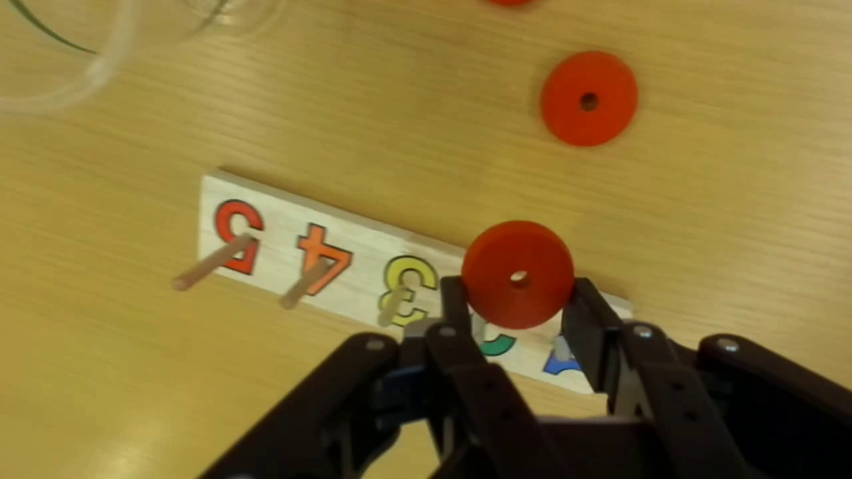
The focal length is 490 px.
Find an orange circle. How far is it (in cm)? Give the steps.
Location: (590, 94)
Edge pixels: (541, 98), (636, 98)
Apparent size = 636 - 541 = 95 px
Physical size ≈ 3.7 cm
Depth = focal length · physical size / apparent size = 490 · 3.7 / 95 = 19.1 cm
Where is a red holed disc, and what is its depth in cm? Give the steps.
Location: (519, 248)
Edge pixels: (502, 223), (534, 325)
Apparent size = √((534 - 502)² + (325 - 223)²) = 107 px
Physical size ≈ 3.6 cm
Depth = focal length · physical size / apparent size = 490 · 3.6 / 107 = 16.5 cm
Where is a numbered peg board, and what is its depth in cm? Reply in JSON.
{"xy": [377, 253], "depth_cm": 23.9}
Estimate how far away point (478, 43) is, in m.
0.201
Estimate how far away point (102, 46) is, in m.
0.229
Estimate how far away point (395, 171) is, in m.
0.229
